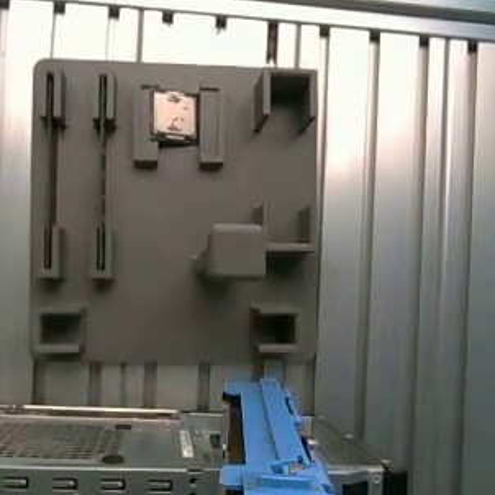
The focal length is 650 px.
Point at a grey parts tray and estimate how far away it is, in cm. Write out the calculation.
Location: (176, 213)
Edges: (174, 66), (174, 363)
Size in pixels = 363 - 66 = 297 px
Physical size ≈ 21.6 cm
Depth = focal length * physical size / size in pixels = 650 * 21.6 / 297 = 47.3 cm
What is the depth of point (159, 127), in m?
0.460
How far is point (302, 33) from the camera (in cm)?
49.6
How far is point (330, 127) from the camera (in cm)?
49.7
